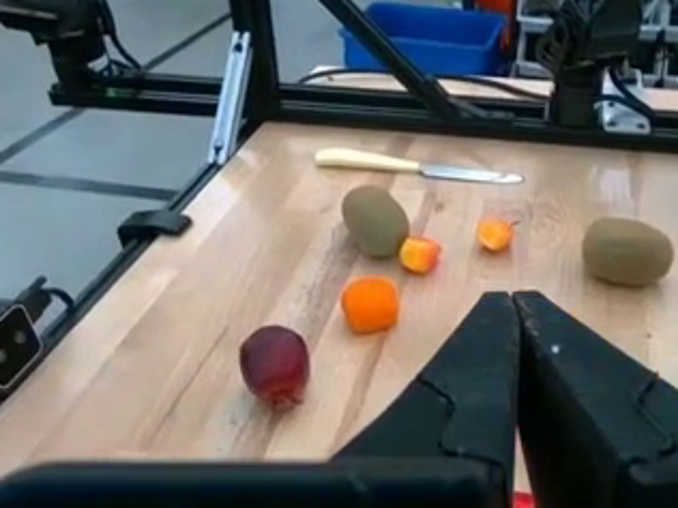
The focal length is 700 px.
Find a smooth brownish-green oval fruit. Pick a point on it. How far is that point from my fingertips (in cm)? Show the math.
Where the fingertips would meet: at (508, 318), depth ≈ 10.9 cm
Smooth brownish-green oval fruit: at (374, 215), depth ≈ 57.6 cm
Ahead = object depth − fingertip depth = 57.6 − 10.9 = 46.7 cm
Right of the fingertips ≈ -6.6 cm
Down from the fingertips ≈ -0.6 cm
Distance = √(ahead² + right² + down²) = √(46.7² + (-6.6)² + (-0.6)²) = 47.2 cm
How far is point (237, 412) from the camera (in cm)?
44.2
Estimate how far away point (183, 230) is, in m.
0.621
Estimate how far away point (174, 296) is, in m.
0.541
